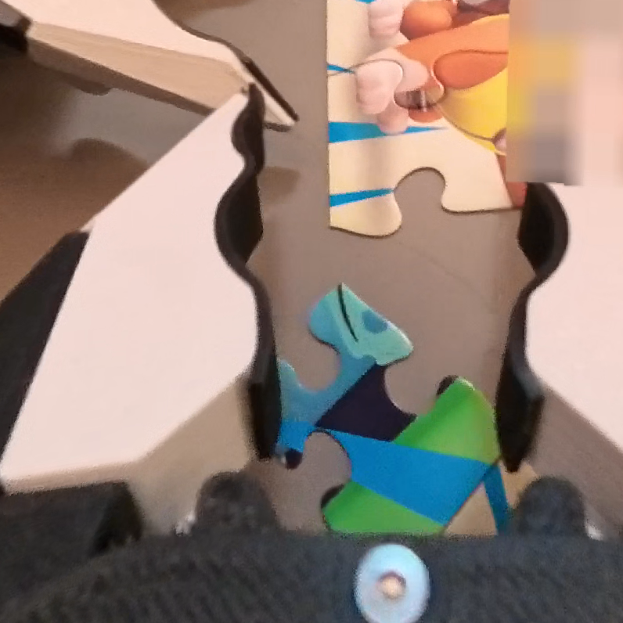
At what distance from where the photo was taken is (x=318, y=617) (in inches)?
2.20

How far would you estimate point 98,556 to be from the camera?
6.4 centimetres

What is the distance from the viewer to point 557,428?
0.237 feet

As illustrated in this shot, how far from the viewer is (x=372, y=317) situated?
17.4 centimetres

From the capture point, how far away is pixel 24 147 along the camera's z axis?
224 mm

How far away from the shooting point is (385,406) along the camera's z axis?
0.17m

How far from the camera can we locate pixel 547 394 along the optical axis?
0.07 metres

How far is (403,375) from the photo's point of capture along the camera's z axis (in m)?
0.17

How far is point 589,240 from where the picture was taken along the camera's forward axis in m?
0.09
